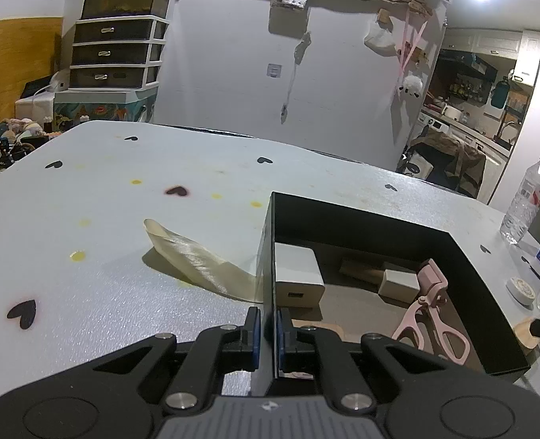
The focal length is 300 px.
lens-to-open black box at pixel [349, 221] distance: 27 centimeters
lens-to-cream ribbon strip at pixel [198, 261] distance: 24 centimeters
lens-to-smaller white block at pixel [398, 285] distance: 26 centimeters
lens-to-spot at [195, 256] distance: 24 centimeters
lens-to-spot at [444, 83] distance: 288 centimeters
